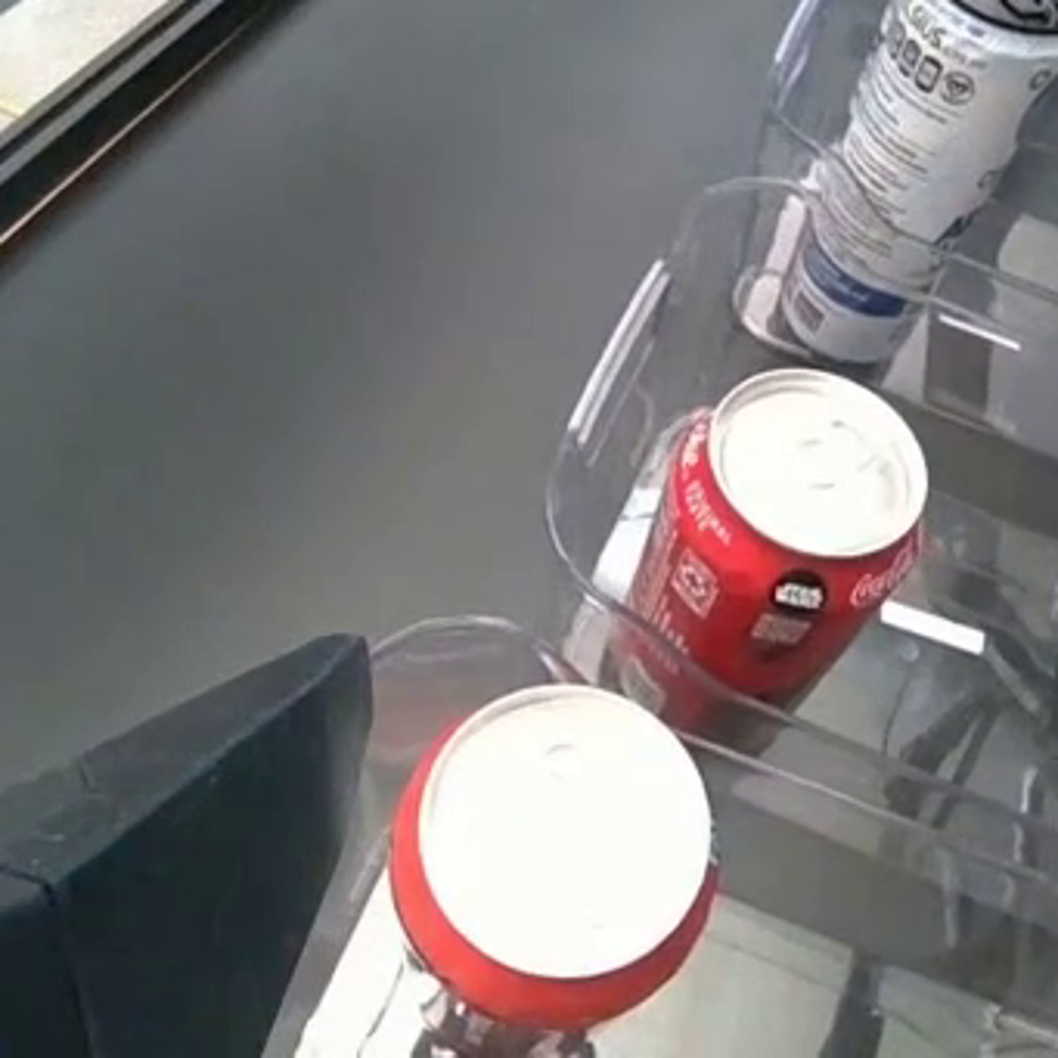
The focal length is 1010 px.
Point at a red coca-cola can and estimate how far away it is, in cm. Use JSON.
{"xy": [786, 529], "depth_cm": 23.2}
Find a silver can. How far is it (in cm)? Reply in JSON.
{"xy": [991, 1], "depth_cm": 30.5}
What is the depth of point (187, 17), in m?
0.48
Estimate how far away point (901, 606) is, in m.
0.37
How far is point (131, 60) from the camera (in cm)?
45.6
